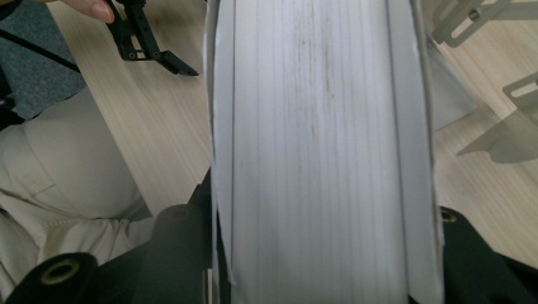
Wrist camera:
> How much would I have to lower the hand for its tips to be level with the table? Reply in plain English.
I'd estimate 17.3 cm.
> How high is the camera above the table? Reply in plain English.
It's 28.5 cm up.
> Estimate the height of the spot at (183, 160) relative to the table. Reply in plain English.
It's 0.0 cm up.
